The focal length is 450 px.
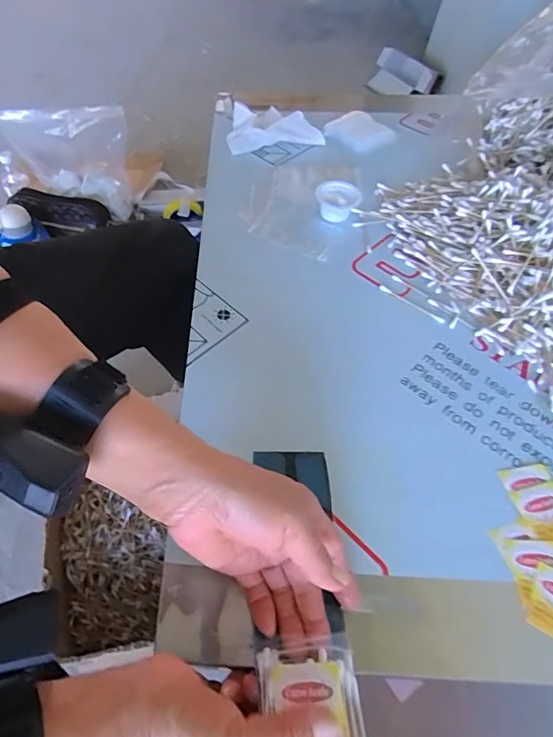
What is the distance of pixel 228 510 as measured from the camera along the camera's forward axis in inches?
10.35

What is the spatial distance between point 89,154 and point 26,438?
96.7cm

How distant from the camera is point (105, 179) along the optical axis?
1009mm

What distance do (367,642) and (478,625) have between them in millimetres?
75

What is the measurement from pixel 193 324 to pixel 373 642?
0.981 ft

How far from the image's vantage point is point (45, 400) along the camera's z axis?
0.799 ft

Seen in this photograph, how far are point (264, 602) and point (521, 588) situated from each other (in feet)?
0.593

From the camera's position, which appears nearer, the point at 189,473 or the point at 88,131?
the point at 189,473

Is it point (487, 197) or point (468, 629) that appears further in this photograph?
point (487, 197)

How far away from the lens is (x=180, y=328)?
18.74 inches

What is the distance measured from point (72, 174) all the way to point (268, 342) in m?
0.881

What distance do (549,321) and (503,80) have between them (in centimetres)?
30.2

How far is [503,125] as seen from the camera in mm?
585

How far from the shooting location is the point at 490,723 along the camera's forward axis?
71.3 centimetres

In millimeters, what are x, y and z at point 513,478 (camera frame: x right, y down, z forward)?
(184, 84, 398)

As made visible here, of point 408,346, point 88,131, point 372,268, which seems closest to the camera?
point 408,346

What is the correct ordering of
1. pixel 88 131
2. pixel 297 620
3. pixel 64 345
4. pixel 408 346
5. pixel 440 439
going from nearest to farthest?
pixel 64 345
pixel 297 620
pixel 440 439
pixel 408 346
pixel 88 131

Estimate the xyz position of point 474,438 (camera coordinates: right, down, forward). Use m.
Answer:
(0.163, 0.055, 0.417)

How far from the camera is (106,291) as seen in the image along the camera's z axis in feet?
1.485

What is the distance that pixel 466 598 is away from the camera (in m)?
0.347

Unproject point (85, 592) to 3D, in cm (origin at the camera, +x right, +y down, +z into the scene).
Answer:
(-28.3, 32.0, 65.6)

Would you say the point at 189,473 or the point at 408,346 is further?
the point at 408,346

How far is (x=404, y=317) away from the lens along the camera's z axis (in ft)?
1.571
